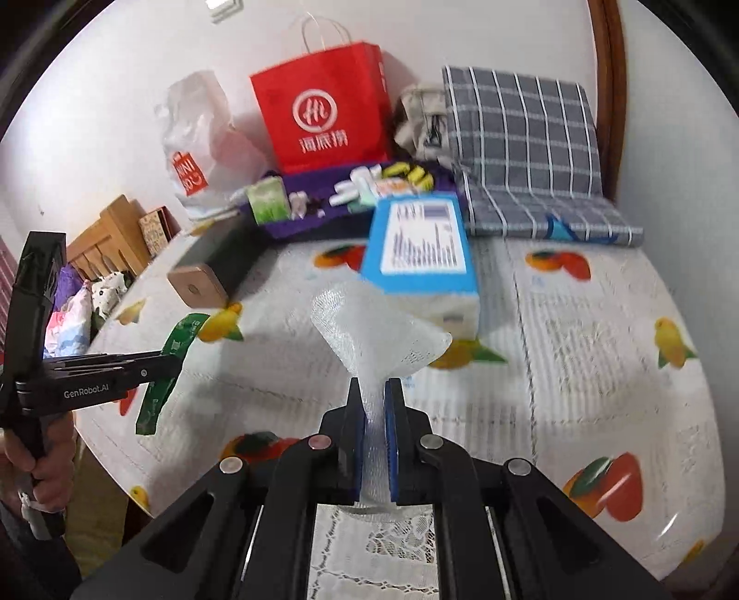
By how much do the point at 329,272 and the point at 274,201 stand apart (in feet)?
0.570

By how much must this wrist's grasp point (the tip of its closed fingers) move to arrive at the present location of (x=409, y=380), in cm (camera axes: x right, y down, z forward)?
(2.5, 1.5, 8.6)

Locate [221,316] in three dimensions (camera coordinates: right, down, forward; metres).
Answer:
(-0.183, 0.004, 0.302)

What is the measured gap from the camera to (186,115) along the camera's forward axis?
1.148 ft

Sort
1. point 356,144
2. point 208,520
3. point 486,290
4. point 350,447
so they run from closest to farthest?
point 208,520 → point 350,447 → point 486,290 → point 356,144

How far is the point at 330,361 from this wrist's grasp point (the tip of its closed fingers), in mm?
111

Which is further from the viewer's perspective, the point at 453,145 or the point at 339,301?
the point at 453,145

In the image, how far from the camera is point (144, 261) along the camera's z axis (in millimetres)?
808

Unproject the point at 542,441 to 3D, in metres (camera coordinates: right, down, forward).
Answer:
(0.115, 0.088, 0.156)

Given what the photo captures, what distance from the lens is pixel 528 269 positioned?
26.8 centimetres

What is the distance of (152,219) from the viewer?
2.389ft

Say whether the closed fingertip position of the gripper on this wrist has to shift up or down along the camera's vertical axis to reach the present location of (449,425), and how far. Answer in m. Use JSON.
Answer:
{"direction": "down", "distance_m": 0.040}

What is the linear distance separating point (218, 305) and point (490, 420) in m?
0.314

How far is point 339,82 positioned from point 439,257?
402 mm

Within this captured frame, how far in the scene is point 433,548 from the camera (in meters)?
0.126

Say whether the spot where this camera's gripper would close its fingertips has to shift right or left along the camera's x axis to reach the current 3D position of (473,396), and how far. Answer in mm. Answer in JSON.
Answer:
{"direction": "right", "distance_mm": 69}

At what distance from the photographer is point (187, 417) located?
0.213m

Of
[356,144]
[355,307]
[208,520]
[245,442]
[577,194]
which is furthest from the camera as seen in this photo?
[356,144]

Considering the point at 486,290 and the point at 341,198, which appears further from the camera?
the point at 341,198

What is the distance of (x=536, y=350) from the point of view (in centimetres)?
20.6

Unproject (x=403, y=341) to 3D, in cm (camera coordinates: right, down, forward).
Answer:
(1.3, 1.3, 13.4)

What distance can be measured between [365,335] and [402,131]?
47.1 cm

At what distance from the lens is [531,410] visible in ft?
0.569

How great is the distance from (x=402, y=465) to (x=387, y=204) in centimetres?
26.7

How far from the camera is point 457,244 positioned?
222 millimetres

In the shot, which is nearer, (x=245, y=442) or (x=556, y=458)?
(x=556, y=458)

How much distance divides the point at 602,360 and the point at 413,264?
18.4 cm
